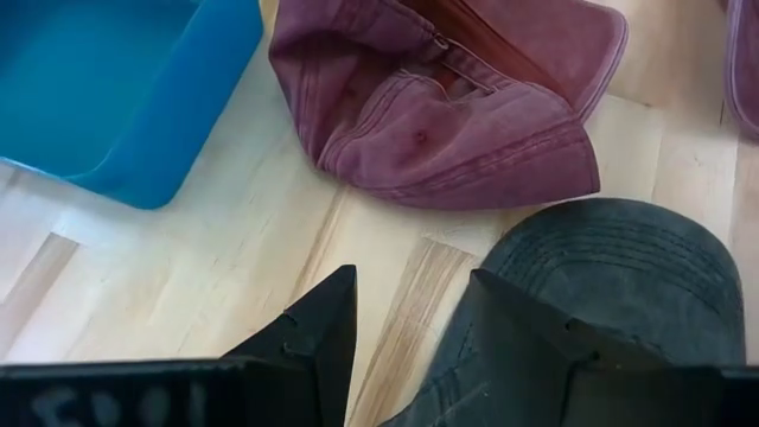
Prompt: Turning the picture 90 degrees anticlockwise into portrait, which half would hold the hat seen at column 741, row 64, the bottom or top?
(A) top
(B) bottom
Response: A

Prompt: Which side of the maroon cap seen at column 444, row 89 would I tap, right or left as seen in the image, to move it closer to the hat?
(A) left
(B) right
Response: A

